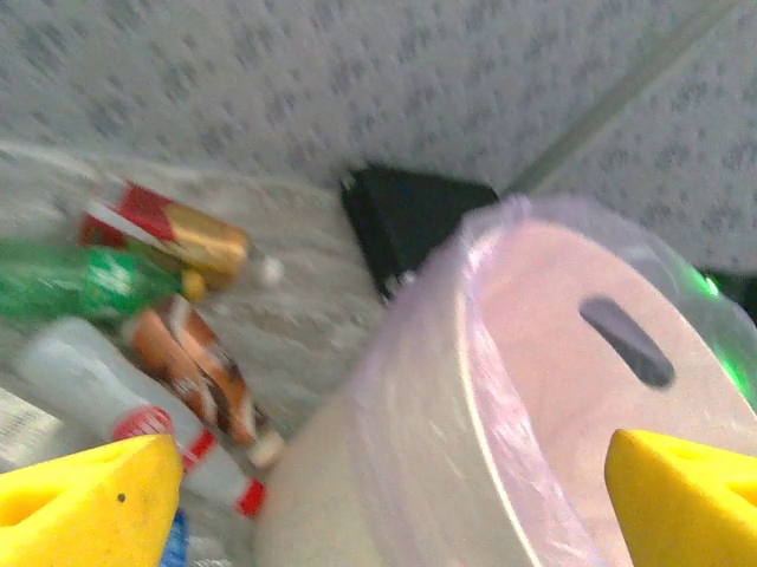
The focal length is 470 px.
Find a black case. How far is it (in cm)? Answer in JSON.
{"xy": [403, 213], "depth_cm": 63.4}
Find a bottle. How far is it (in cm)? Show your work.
Pixel: (72, 369)
Edge pixels: (35, 337), (243, 514)
Size in pixels = sqrt((243 - 35)^2 + (514 - 337)^2) = 273 px
True size ≈ 20.7 cm
Depth = focal length * true size / size in pixels = 470 * 20.7 / 273 = 35.6 cm
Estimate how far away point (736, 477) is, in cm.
6.9
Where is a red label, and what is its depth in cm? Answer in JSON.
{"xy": [150, 419], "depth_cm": 33.7}
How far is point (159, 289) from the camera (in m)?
0.404
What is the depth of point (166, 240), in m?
0.422
